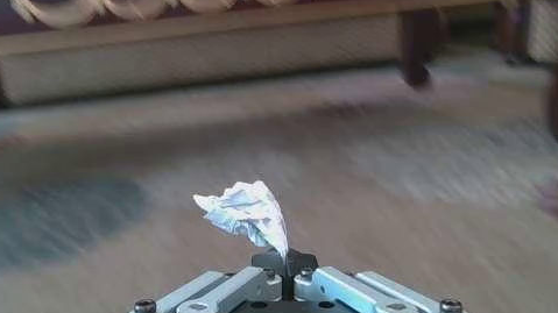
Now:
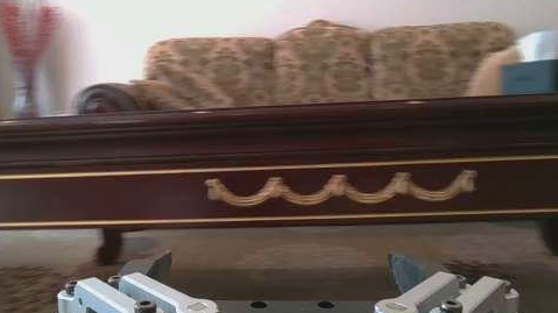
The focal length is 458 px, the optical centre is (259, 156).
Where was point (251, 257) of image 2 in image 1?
[119, 124]
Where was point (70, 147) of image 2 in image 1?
out of view
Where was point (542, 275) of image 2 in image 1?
[400, 105]
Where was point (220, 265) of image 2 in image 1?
[85, 134]
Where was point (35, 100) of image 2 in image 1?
out of view
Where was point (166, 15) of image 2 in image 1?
out of view
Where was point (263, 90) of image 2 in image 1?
out of view
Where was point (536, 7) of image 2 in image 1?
out of view
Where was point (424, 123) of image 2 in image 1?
out of view
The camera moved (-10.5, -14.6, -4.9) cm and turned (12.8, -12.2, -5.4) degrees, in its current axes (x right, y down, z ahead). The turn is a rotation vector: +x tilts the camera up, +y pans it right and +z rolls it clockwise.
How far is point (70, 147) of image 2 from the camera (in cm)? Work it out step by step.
In image 1: out of view, so can't triangulate
Estimated depth: about 82.0 cm
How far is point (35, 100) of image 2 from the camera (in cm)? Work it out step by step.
In image 1: out of view, so can't triangulate
Estimated depth: about 285.9 cm
